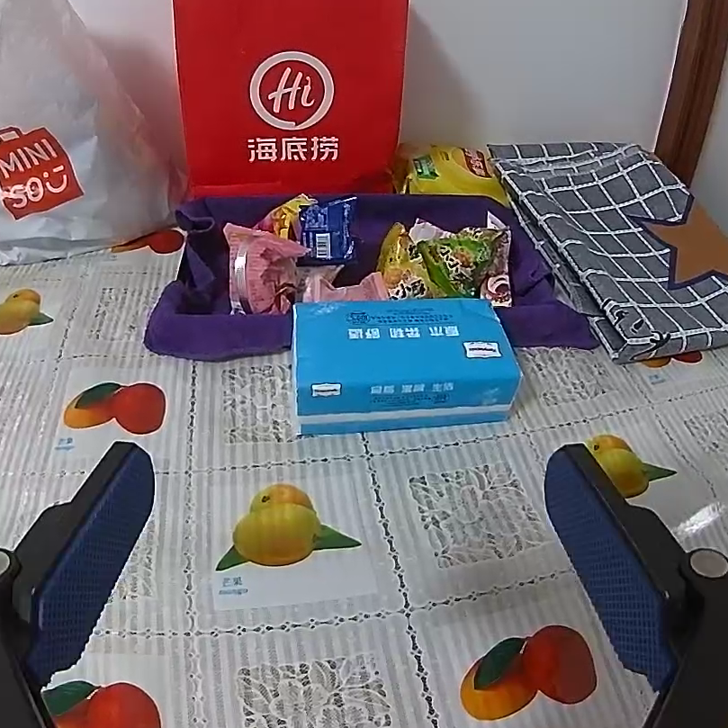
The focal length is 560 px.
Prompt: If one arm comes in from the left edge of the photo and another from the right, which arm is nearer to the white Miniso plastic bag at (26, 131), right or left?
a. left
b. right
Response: a.

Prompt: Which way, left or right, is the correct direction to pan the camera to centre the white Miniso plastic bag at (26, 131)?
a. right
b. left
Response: b.

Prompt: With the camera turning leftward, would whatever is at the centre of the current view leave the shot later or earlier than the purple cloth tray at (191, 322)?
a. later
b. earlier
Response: b.

